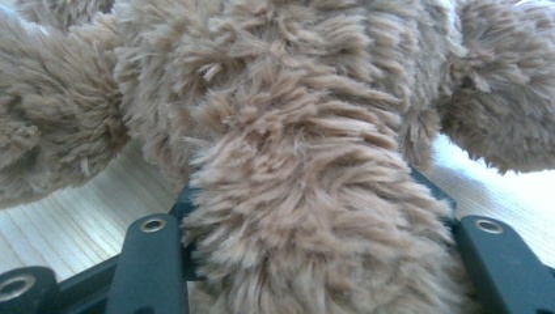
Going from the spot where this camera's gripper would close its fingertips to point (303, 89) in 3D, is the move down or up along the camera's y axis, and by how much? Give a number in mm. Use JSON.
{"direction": "up", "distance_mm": 23}

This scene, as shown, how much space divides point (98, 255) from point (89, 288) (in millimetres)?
60

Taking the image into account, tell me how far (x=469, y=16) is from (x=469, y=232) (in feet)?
0.24

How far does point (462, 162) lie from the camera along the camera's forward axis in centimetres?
16.7

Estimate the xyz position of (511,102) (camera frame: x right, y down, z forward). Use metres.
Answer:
(0.078, -0.018, 0.094)

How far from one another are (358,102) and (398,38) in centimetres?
2.0

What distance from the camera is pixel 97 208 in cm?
13.0

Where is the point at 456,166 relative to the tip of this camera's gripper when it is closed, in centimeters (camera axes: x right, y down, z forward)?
(9.5, -0.1, 5.2)

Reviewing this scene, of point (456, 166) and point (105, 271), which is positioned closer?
point (105, 271)

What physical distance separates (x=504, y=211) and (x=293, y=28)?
148mm

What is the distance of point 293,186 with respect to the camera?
0.07 metres

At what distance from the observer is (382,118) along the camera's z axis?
0.07 m

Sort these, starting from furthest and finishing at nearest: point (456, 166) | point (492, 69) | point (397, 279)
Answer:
point (456, 166), point (492, 69), point (397, 279)

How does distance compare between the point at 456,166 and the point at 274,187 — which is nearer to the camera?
the point at 274,187

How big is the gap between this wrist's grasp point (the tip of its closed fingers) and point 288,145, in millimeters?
44

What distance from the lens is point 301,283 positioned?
0.06 m

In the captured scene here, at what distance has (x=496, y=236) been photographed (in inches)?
2.61

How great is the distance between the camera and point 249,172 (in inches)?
2.75

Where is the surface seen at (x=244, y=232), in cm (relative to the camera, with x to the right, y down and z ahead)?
(-0.8, 1.7, 6.6)

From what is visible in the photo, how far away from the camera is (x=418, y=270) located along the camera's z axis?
61 mm

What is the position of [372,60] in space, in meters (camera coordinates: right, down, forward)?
(0.025, -0.025, 0.074)

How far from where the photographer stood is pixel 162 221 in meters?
0.07

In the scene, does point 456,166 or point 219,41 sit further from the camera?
point 456,166

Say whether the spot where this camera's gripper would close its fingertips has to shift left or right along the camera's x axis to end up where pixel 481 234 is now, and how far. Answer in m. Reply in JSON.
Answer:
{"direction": "right", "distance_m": 0.039}

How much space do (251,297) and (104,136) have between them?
8.9cm

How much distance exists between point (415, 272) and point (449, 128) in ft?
0.25

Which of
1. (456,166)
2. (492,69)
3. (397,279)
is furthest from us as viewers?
(456,166)
